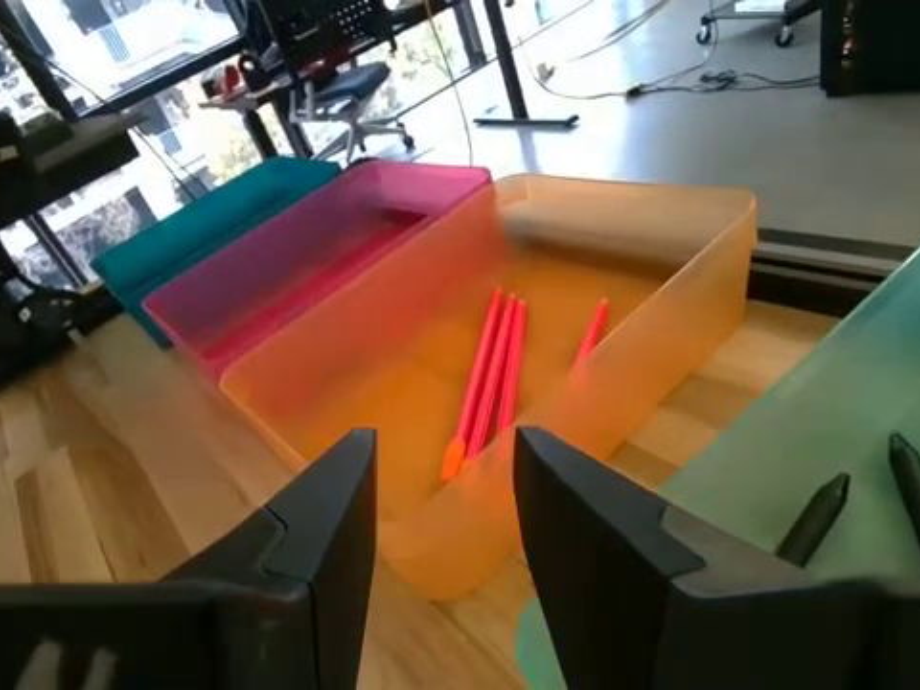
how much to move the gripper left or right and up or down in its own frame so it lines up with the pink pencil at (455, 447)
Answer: right 0.022 m, down 0.112 m
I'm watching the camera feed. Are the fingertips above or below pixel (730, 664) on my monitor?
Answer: above
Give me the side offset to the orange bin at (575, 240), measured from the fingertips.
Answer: right 0.117 m
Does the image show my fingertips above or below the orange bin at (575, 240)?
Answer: below
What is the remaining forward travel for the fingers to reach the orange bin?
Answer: 0.337 m
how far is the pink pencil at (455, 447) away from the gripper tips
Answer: 0.228 m
